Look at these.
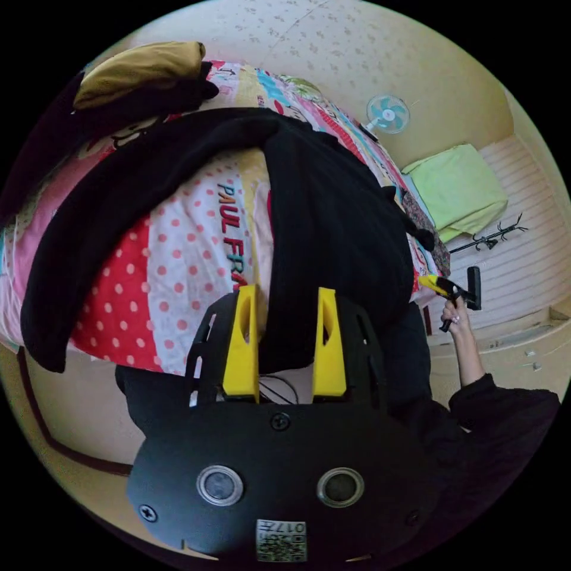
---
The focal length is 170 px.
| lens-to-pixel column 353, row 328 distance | 3 inches |
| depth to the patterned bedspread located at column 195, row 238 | 5 inches |
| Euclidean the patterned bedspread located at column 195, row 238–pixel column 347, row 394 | 6 inches |
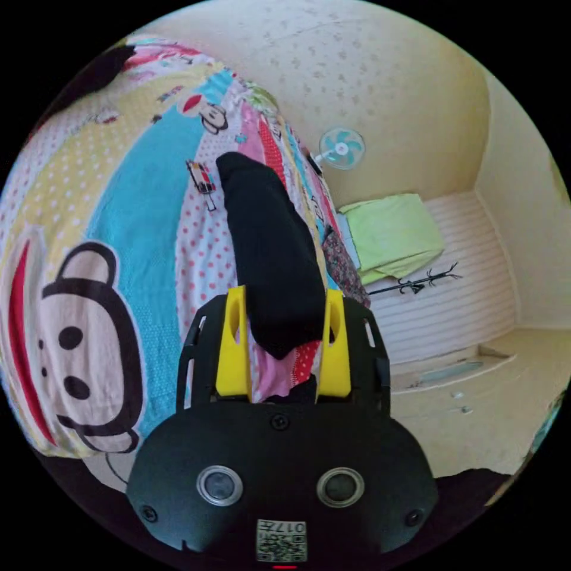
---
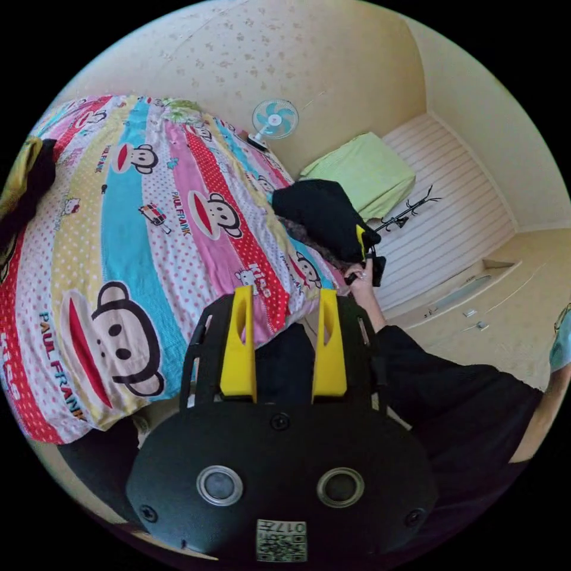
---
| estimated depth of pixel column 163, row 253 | 12 inches |
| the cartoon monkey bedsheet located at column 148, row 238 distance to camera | 11 inches |
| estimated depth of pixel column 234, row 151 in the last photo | 30 inches |
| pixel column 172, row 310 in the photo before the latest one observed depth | 6 inches |
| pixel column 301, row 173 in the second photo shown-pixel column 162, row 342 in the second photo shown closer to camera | pixel column 162, row 342 in the second photo shown |
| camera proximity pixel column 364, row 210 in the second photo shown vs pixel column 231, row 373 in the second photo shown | pixel column 231, row 373 in the second photo shown |
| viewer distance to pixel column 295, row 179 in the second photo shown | 25 inches |
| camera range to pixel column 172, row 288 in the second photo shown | 6 inches |
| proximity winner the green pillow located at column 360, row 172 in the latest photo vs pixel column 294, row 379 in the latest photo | pixel column 294, row 379 in the latest photo |
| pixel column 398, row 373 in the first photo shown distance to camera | 14 inches |
